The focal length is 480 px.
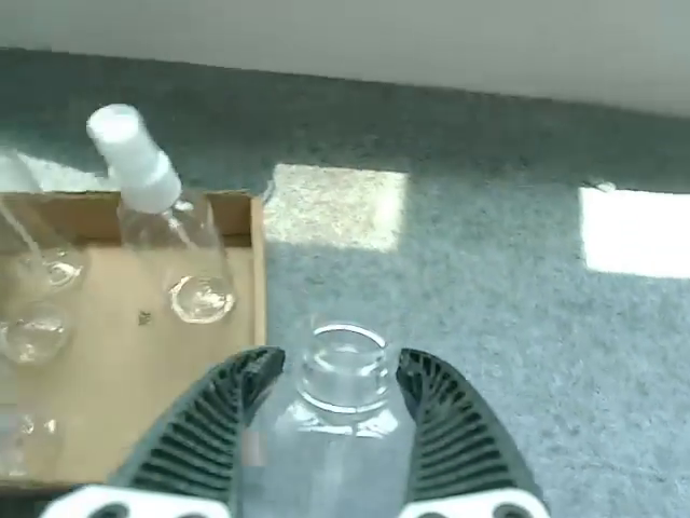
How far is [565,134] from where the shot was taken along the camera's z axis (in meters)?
0.408

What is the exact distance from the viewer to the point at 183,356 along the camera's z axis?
0.271 meters

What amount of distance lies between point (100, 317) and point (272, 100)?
0.210m

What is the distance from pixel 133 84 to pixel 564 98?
361 millimetres

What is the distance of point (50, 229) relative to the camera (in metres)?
0.261

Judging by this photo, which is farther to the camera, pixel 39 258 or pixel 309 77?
pixel 309 77

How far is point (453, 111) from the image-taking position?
1.335 ft

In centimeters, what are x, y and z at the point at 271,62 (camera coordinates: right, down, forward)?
(-7.1, -16.3, 40.1)

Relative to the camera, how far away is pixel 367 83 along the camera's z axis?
0.413 meters

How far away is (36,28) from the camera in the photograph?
0.375 m

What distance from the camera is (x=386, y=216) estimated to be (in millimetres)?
341

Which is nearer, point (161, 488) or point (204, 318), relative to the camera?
point (161, 488)

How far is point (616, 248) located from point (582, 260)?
3.0cm

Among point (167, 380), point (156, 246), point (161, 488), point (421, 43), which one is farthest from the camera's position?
point (421, 43)

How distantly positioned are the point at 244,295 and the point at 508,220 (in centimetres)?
19.3

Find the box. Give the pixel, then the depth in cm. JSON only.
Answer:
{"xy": [256, 264], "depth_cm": 26.1}

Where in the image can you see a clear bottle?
[343,378]

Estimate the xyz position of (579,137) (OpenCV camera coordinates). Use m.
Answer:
(0.185, -0.102, 0.407)

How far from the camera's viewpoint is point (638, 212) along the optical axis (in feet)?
1.215
